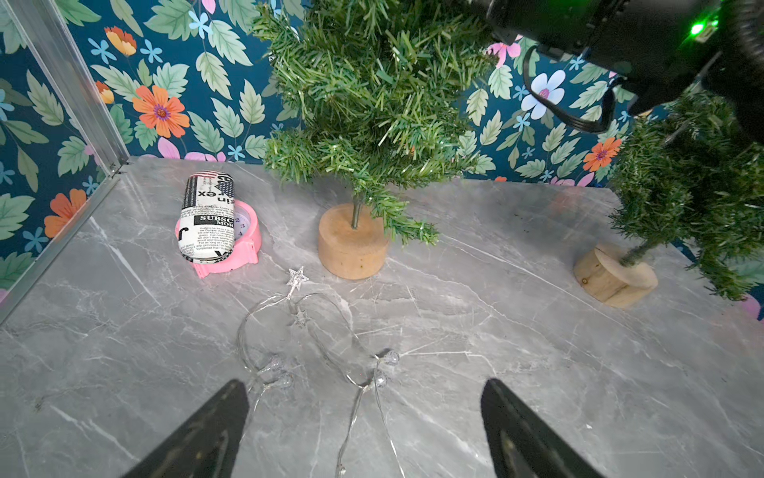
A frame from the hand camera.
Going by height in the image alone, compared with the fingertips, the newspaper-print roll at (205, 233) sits higher.
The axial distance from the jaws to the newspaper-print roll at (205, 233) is 22.7 centimetres.
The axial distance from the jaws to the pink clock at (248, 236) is 26.9 centimetres.
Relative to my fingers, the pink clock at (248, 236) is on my left.
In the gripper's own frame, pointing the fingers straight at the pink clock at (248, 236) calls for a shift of 16.6 centimetres left and 7.3 centimetres down.
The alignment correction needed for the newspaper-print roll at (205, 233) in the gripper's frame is 19.5 centimetres left and 4.8 centimetres down.
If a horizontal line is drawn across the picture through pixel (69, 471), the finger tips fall above it.
